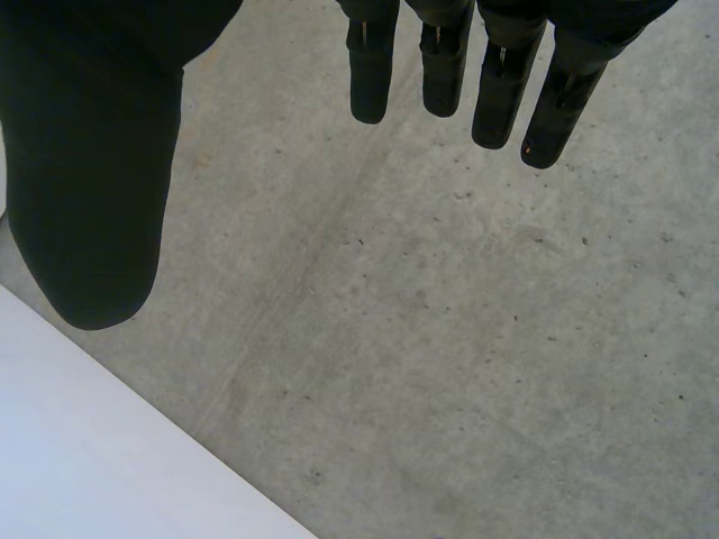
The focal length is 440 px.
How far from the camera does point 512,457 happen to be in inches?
25.02

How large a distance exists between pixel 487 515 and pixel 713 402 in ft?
1.133

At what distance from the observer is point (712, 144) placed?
62.5cm

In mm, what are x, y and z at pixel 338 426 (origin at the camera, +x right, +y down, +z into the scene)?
(-26, 251, 691)

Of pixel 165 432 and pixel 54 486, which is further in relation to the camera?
pixel 165 432

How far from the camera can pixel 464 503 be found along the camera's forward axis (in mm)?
641

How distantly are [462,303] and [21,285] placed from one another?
0.823 meters

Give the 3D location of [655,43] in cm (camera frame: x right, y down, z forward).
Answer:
(44.9, -33.4, 65.6)

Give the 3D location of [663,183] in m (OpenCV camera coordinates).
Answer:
(0.445, -0.119, 0.633)

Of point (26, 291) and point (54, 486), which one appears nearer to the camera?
point (54, 486)

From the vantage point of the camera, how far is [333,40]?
768 mm

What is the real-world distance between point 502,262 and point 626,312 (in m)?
0.184

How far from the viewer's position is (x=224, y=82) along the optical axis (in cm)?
80.4

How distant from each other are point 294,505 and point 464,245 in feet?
1.593

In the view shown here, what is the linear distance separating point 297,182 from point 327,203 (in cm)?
6.7

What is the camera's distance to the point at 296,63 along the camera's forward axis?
779mm

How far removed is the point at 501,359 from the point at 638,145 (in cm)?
37.5

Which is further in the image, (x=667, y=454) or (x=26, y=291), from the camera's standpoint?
(x=26, y=291)

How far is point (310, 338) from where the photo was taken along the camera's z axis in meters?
0.717

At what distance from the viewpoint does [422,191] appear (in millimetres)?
706

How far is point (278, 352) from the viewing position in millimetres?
726
